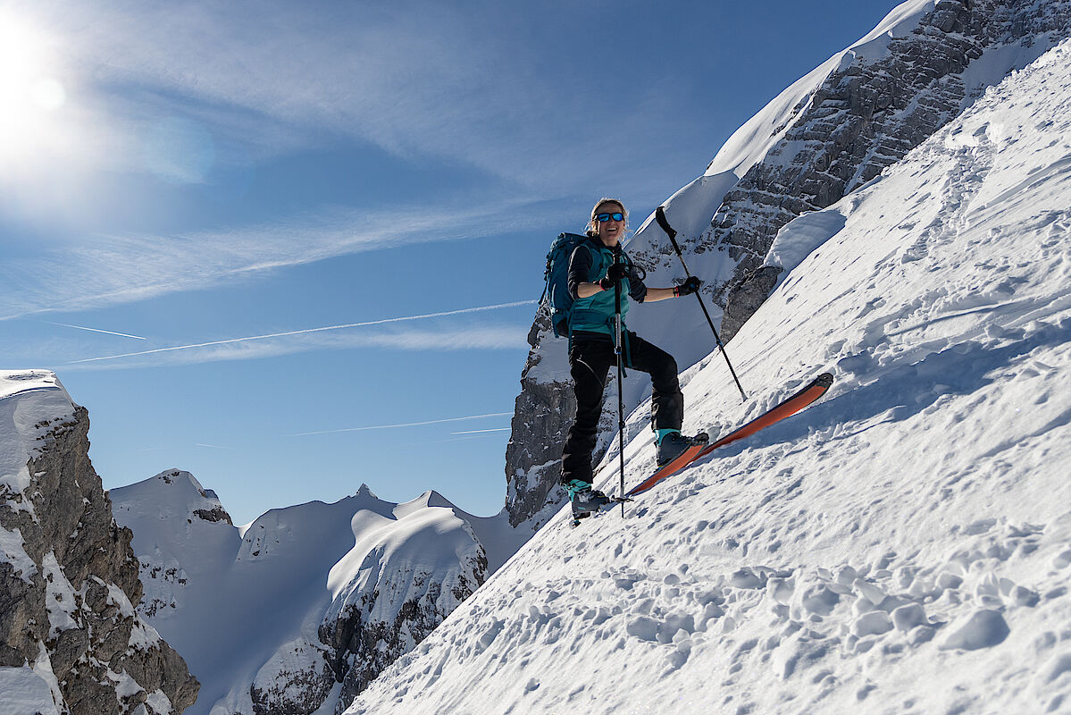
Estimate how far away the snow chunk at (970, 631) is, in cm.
201.2
